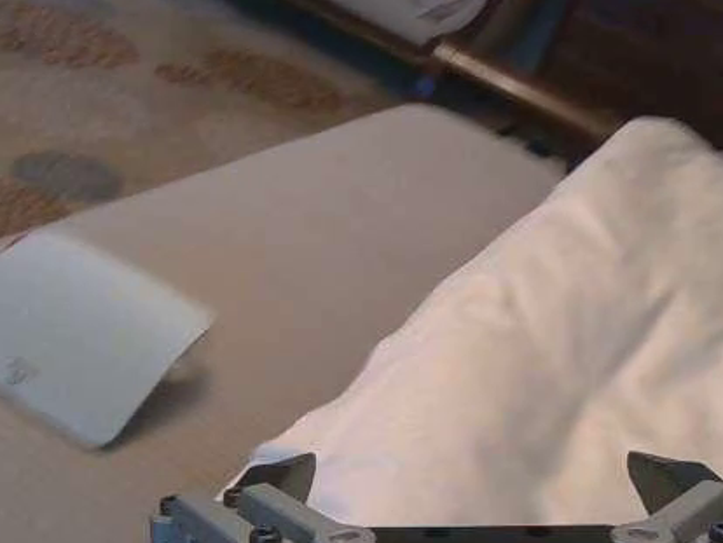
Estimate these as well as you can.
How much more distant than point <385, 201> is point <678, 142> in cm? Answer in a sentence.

Subtracting the depth of point <385, 201> from that of point <678, 142> gives 23.3cm.

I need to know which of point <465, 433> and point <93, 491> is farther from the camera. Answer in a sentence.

Of point <465, 433> and point <93, 491>, the one sitting further away is point <93, 491>.

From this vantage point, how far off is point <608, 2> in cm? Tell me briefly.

In this image, the depth of point <608, 2> is roughly 273.7cm.

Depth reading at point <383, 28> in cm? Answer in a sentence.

As far as I can tell, point <383, 28> is 295.4cm from the camera.

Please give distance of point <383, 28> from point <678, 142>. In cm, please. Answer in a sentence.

The segment joining point <383, 28> and point <678, 142> has a length of 183.9cm.

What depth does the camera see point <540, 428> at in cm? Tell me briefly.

The camera sees point <540, 428> at a depth of 44.9cm.

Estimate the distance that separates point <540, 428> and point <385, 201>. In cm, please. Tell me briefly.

Taking depth into account, point <540, 428> and point <385, 201> are 72.1cm apart.

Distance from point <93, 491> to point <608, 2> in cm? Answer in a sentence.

The actual distance between point <608, 2> and point <93, 491> is close to 280.3cm.

